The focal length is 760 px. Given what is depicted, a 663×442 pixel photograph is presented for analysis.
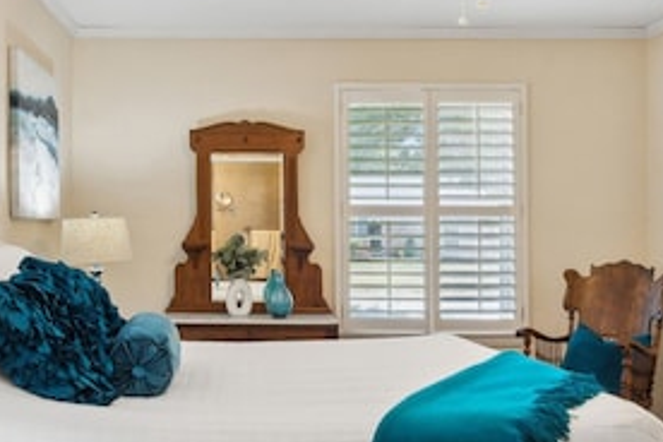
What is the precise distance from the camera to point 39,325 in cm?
197

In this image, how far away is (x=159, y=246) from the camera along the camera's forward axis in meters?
4.51

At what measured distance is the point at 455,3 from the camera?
4.04 m

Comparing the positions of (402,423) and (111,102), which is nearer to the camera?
(402,423)

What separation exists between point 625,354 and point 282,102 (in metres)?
2.38

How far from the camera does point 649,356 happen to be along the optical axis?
11.8 feet

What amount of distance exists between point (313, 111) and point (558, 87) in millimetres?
1483

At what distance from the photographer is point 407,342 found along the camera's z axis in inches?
115

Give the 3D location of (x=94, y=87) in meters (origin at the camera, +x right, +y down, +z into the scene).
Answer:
(-1.38, -0.77, 4.53)

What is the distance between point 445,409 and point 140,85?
10.9 feet

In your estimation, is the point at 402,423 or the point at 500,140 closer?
the point at 402,423

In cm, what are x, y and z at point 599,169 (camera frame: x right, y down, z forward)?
(163, -31, 456)

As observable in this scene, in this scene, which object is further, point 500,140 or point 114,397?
point 500,140

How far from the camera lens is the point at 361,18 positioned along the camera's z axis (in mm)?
4299

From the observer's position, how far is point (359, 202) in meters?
4.51

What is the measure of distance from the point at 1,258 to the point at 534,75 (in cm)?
327

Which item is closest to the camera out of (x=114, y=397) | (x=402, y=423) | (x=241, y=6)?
(x=402, y=423)

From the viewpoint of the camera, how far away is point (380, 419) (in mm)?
1809

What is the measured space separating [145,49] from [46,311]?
9.27 feet

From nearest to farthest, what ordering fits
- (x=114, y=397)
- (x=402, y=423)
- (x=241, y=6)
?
(x=402, y=423) → (x=114, y=397) → (x=241, y=6)

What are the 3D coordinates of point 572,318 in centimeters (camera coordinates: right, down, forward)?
(139, 56, 430)

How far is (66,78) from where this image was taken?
4403 millimetres

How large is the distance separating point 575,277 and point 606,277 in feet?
0.61
